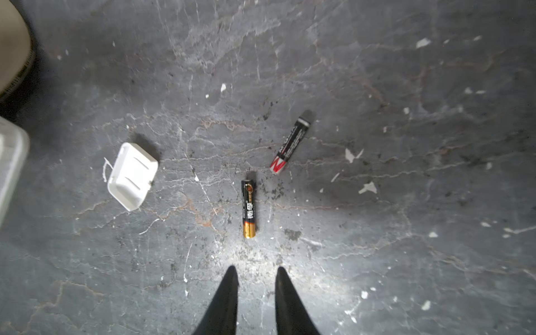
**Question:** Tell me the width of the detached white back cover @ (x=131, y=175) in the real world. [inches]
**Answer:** 1.6

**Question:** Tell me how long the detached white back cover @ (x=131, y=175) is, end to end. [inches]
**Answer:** 2.3

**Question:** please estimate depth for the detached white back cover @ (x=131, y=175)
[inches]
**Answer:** 7.3

